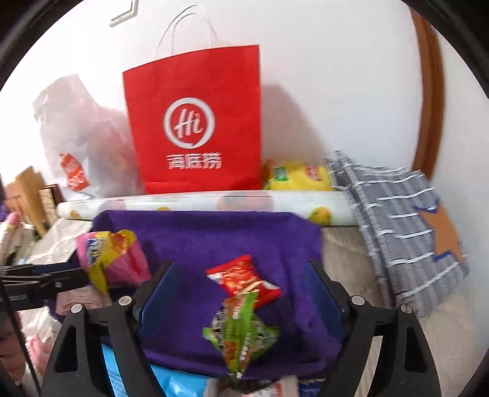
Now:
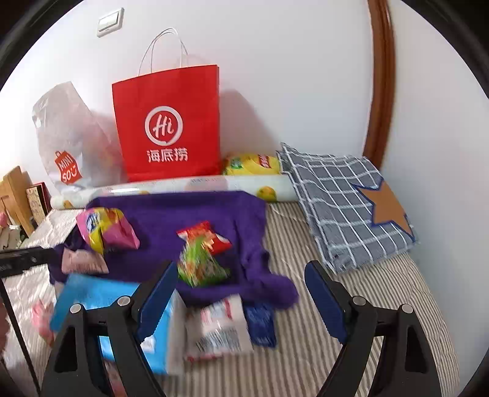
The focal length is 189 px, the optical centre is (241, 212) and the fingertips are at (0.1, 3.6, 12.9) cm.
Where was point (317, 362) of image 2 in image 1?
out of view
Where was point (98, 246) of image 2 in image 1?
[100, 283]
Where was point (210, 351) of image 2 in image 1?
out of view
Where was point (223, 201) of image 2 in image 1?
[267, 225]
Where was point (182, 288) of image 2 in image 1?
[216, 371]
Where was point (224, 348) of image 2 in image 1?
out of view
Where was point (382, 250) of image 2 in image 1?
[443, 291]
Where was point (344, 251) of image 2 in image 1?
[413, 298]
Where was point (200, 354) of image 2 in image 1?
out of view
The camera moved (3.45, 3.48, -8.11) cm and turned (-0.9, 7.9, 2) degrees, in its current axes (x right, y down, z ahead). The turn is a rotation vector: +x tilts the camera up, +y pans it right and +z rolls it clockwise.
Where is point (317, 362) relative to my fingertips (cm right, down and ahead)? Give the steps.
Match in image 1: out of view, so can't triangulate
Estimated depth ≈ 14.4 cm
Right of the camera ≈ 8.2 cm
Down from the camera ≈ 16.3 cm
From the fingertips = (right, down, depth) - fingertips = (8.2, 16.3, 14.4) - (0.1, 3.6, 12.9) = (8.1, 12.7, 1.5) cm
Would the fingertips close on that exact spot? no
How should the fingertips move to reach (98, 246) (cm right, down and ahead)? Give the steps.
Match in image 1: (100, 283)
Lens distortion: too large to triangulate
Estimated depth ≈ 21.7 cm
Right of the camera ≈ -21.2 cm
Down from the camera ≈ 5.1 cm
From the fingertips = (right, down, depth) - fingertips = (-21.2, 5.1, 21.7) - (0.1, 3.6, 12.9) = (-21.3, 1.5, 8.8) cm
Would the fingertips close on that exact spot? no
